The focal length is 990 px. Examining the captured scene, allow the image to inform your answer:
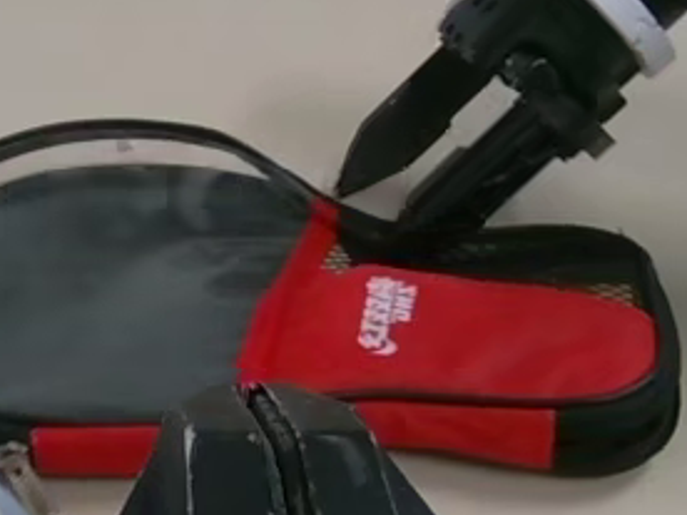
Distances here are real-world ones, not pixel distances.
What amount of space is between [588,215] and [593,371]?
108 mm

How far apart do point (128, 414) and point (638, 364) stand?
5.74 inches

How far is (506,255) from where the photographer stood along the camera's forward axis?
0.354m

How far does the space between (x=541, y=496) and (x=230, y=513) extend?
0.224m

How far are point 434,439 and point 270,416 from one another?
8.10 inches

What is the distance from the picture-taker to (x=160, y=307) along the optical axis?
0.335 meters

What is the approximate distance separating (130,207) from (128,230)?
1.7 centimetres

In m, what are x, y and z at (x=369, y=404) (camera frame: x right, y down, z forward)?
(0.007, 0.042, 0.284)

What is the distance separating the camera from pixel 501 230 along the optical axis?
0.360 m

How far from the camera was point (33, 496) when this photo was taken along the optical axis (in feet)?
0.878

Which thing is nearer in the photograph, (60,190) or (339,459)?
(339,459)

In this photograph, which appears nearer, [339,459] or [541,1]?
[339,459]

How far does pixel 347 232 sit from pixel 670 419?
128mm

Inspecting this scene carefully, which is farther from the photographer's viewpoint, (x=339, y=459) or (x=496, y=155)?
(x=496, y=155)

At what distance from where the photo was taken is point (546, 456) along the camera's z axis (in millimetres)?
278

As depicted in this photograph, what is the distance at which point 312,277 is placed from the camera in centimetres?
33.7

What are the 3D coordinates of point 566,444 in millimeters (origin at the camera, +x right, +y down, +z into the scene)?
(60, 52, 279)

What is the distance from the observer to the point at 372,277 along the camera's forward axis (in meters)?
0.330

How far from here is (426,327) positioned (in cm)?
30.9

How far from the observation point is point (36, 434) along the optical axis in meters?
0.275

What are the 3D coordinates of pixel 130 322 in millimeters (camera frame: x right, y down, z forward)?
(-72, 22, 329)
